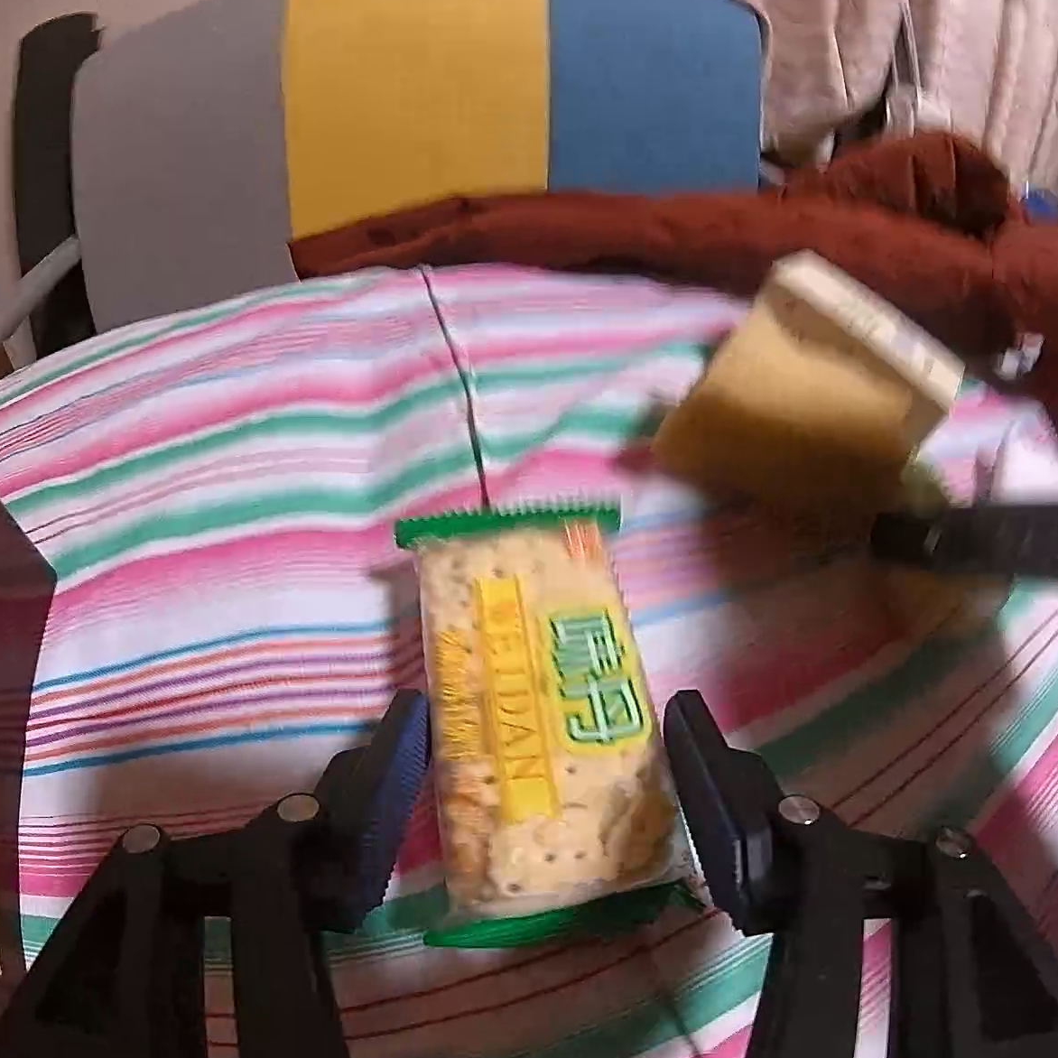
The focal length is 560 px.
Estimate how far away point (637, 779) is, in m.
0.103
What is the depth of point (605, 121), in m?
0.635
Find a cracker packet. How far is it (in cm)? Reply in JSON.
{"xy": [542, 719], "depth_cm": 10.9}
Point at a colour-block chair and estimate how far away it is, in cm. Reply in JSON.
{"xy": [414, 86], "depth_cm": 54.5}
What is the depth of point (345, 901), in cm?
6.1
